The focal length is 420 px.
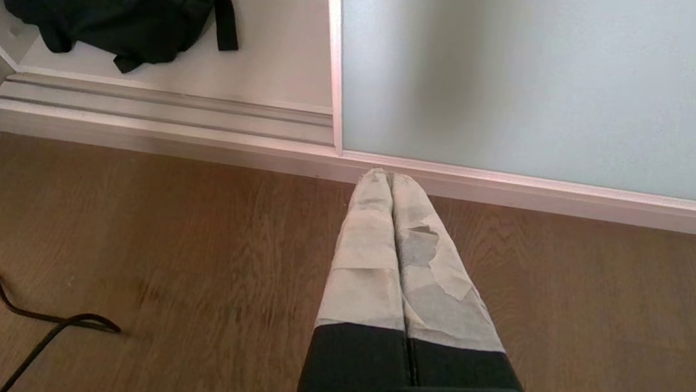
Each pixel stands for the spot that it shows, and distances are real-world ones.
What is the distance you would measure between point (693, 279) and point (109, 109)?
1.07 m

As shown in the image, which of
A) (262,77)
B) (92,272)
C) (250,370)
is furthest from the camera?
(262,77)

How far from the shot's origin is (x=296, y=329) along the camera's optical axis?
2.152 feet

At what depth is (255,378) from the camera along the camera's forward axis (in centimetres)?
62.2

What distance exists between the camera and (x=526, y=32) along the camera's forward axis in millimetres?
480

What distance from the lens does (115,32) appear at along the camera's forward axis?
30.15 inches

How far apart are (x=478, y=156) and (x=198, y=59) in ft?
1.83

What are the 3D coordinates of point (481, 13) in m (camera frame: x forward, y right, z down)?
(0.466, 0.149, -0.202)

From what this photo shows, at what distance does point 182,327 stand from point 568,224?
2.239ft

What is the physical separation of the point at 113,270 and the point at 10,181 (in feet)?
0.95

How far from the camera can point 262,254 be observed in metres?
0.71

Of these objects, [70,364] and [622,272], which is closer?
[70,364]

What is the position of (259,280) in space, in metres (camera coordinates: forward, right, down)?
(0.691, -0.146, 0.141)

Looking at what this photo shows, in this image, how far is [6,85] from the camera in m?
0.80

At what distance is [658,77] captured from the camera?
508 millimetres

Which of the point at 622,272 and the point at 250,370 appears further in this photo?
the point at 622,272

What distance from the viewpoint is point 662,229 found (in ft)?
2.43

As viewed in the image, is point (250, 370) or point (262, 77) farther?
point (262, 77)

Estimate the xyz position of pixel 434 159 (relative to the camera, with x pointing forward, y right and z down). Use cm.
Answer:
(70.8, 14.7, -6.1)

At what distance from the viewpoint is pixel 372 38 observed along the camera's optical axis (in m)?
0.52

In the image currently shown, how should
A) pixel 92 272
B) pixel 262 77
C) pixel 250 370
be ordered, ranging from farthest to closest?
pixel 262 77 → pixel 92 272 → pixel 250 370

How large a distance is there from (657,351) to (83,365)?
893mm

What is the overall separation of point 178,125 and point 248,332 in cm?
39.1
